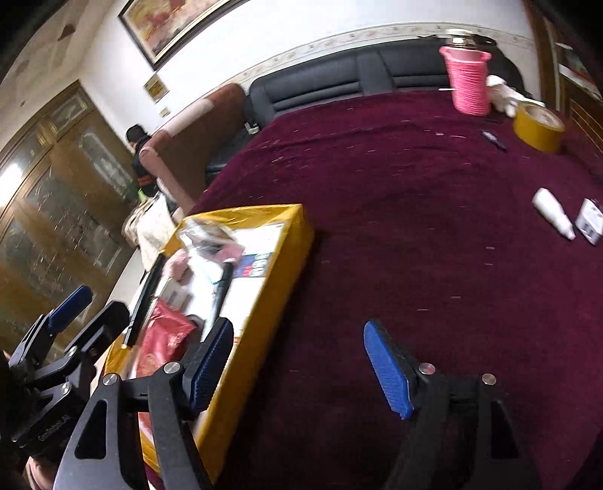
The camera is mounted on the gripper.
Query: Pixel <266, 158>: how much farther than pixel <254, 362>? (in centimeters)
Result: 27.2
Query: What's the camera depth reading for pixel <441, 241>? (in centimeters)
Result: 19.6
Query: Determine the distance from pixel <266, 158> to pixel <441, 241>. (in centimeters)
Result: 39.0
